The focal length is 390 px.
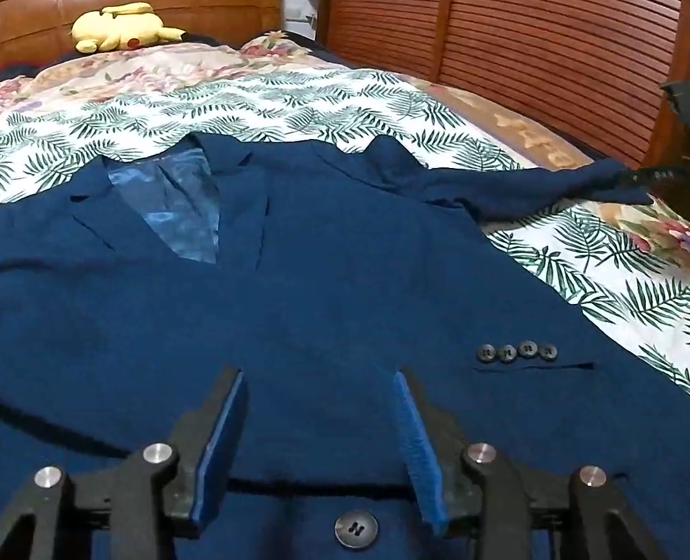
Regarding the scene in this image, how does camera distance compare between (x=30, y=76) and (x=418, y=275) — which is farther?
(x=30, y=76)

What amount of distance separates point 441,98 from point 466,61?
0.38 meters

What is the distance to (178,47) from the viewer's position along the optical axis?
1.15m

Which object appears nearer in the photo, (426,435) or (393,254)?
(426,435)

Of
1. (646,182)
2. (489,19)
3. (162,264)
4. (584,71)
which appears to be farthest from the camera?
(489,19)

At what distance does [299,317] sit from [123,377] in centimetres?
11.2

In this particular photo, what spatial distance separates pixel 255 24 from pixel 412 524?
6.331ft

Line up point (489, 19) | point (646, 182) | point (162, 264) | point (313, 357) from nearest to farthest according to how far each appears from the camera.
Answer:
point (313, 357)
point (162, 264)
point (646, 182)
point (489, 19)

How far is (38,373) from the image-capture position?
157 mm

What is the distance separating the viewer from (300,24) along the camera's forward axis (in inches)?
67.16

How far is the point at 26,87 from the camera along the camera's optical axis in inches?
33.84

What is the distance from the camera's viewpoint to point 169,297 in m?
0.24

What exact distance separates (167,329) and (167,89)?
888mm

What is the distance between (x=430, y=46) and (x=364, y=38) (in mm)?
371

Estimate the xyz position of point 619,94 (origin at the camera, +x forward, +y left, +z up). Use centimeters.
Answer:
(58.5, -57.7, 38.1)

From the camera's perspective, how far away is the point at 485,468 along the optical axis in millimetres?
69

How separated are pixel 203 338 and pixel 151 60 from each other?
1.29m

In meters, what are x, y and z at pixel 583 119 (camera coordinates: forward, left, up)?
(0.685, -0.534, 0.353)

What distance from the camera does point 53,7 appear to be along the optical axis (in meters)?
0.96

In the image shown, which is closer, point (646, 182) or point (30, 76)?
point (646, 182)

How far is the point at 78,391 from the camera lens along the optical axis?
160mm

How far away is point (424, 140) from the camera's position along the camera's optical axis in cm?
57.7

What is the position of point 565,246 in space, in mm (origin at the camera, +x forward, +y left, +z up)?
(390, -251, 37)
